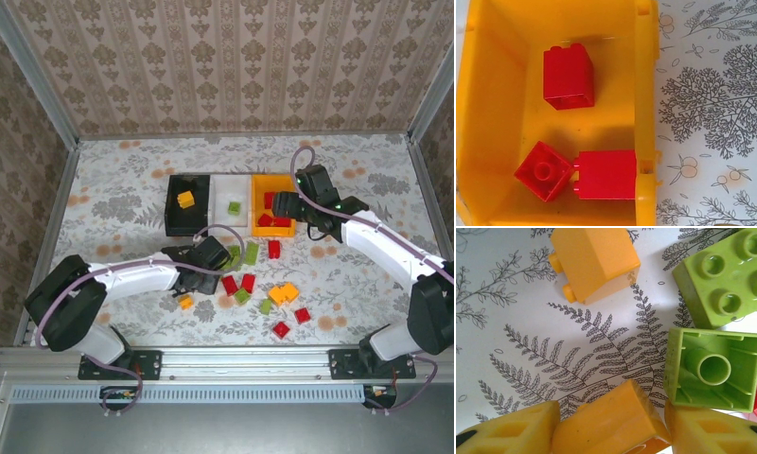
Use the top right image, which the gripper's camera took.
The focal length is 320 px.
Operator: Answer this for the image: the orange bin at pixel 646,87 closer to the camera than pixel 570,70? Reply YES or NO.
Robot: YES
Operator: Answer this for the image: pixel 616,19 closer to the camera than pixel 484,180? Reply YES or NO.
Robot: NO
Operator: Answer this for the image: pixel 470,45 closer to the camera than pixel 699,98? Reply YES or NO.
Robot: YES
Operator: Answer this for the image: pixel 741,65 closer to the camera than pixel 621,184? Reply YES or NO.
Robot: NO
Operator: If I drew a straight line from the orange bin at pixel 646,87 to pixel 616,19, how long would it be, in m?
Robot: around 0.083 m
